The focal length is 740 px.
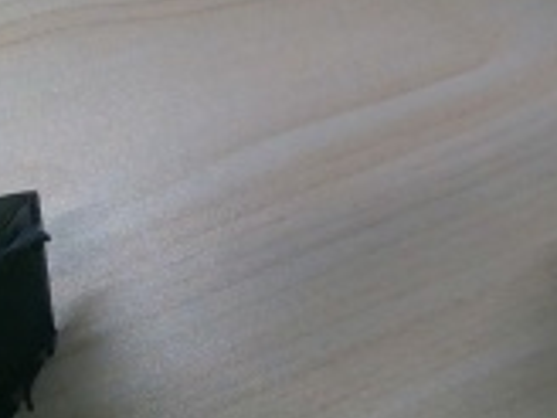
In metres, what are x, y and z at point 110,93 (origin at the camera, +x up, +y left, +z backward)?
(0.019, 0.028, -0.121)

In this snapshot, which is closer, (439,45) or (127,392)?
(127,392)

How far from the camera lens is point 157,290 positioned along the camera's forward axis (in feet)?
0.343

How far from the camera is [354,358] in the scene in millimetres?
100

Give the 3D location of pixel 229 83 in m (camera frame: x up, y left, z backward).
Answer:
(0.021, 0.008, -0.122)

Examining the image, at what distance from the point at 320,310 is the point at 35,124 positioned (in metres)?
0.055

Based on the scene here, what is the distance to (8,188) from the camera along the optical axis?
0.368 ft

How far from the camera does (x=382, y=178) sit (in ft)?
0.373

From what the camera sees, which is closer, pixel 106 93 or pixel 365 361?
pixel 365 361

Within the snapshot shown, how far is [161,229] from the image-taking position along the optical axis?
0.109 m

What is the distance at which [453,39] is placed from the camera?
12.7 centimetres

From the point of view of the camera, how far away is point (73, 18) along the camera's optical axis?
0.420ft

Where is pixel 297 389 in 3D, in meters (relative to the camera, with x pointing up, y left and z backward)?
(-0.024, -0.002, -0.098)

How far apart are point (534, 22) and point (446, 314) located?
0.192ft

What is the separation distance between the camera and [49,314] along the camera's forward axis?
0.289 feet

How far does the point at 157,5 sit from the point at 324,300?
0.062 m

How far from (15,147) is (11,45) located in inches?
0.83

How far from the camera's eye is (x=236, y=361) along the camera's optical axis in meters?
0.100

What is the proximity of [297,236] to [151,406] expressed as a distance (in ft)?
0.104

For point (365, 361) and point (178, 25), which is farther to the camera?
point (178, 25)

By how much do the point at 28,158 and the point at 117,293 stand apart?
0.091ft
